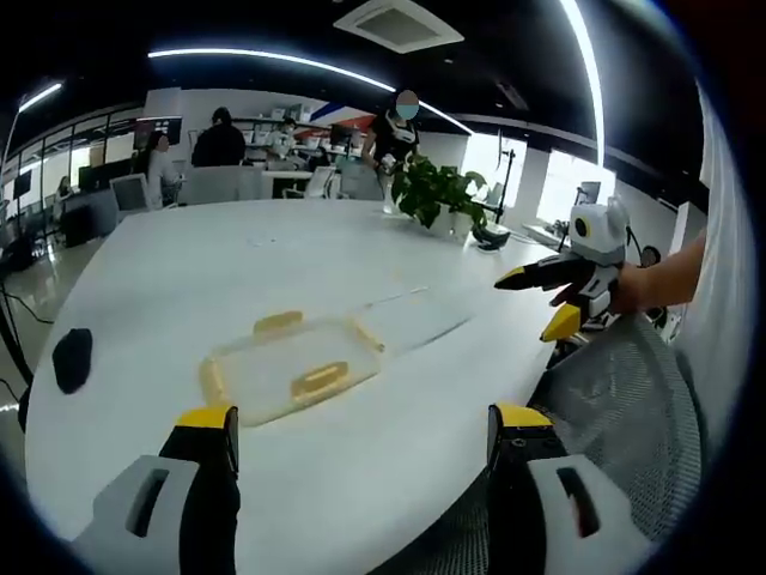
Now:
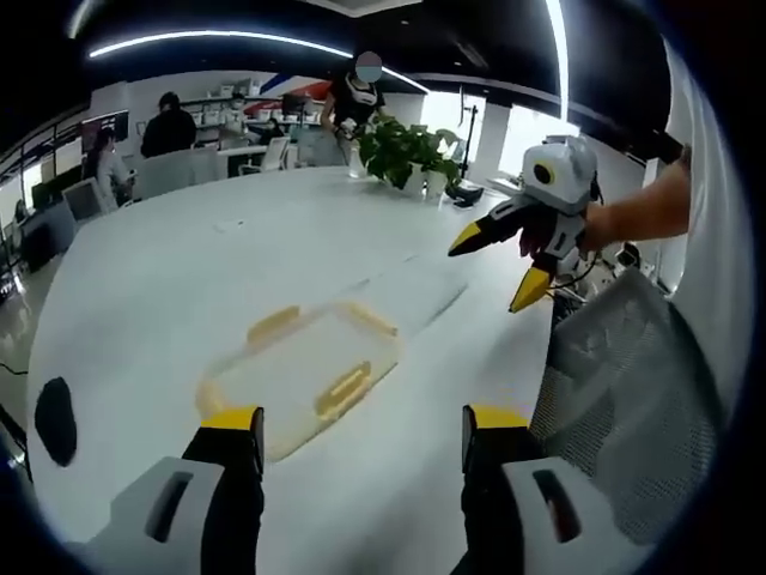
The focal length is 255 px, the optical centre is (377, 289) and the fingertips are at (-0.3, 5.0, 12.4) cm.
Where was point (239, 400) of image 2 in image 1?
[233, 377]
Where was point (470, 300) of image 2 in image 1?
[464, 333]
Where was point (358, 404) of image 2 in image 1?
[333, 398]
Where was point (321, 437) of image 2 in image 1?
[294, 416]
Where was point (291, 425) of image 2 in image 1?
[268, 407]
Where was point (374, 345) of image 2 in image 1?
[360, 355]
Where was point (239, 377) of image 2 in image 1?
[238, 362]
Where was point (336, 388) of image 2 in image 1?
[311, 376]
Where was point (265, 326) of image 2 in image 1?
[269, 322]
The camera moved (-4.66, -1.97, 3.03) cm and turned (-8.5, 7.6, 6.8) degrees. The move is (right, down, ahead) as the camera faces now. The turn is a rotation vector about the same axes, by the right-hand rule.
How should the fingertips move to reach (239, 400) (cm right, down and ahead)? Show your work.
Same point in image 1: (233, 377)
Lens distortion: noticeable, but triangulation still works here
Without the rotation = (233, 377) rotated by (8.5, -7.6, -6.8) degrees = (203, 361)
Shift in y = 361 - 400 = -39 px
Pixels from centre = 361 - 289 = 72 px
Depth = (focal length * move down - pixels from centre * move ahead) / shift = (255 * (-1.97) - 72 * 3.03) / (-39) = (-502.35 - 218.16) / (-39) = -720.51 / (-39) = 18.5 cm
Right of the camera: about -12.1 cm
Down from the camera: about 9.8 cm
Offset = (right, down, depth) - fingertips = (-12.1, 9.8, 18.5) - (-0.3, 5.0, 12.4) = (-11.8, 4.8, 6.1) cm
Between the fingers? no
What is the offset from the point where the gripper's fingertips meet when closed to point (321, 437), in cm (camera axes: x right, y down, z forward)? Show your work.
Same point in image 1: (294, 416)
Lens distortion: noticeable, but triangulation still works here
Without the rotation = (294, 416) rotated by (8.5, -7.6, -6.8) degrees = (275, 387)
Shift in y = 387 - 437 = -50 px
Pixels from centre = 387 - 289 = 98 px
Depth = (focal length * move down - pixels from centre * move ahead) / shift = (255 * (-1.97) - 98 * 3.03) / (-50) = (-502.35 - 296.94) / (-50) = -799.29 / (-50) = 16.0 cm
Right of the camera: about -4.1 cm
Down from the camera: about 10.8 cm
Offset = (right, down, depth) - fingertips = (-4.1, 10.8, 16.0) - (-0.3, 5.0, 12.4) = (-3.8, 5.8, 3.6) cm
Between the fingers? no
